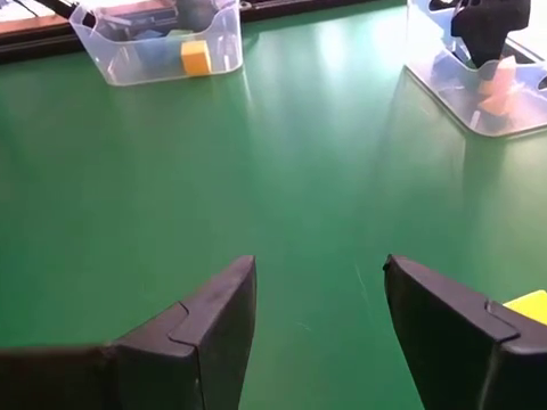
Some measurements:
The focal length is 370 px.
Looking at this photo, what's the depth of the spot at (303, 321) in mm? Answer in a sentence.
In this image, the depth of the spot at (303, 321) is roughly 257 mm.
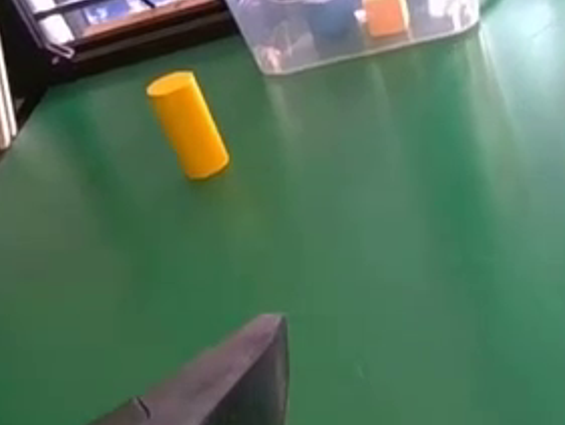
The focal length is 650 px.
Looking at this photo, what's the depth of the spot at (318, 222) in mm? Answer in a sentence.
In this image, the depth of the spot at (318, 222) is roughly 362 mm.
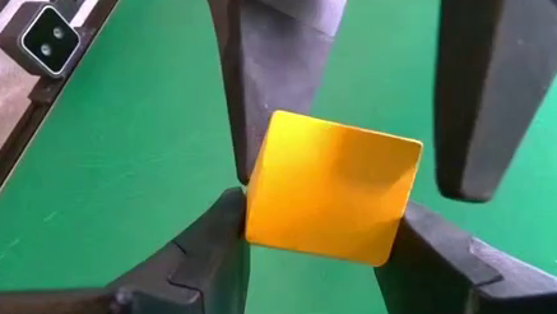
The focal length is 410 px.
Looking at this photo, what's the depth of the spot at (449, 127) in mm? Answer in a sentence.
In this image, the depth of the spot at (449, 127) is roughly 70 mm.
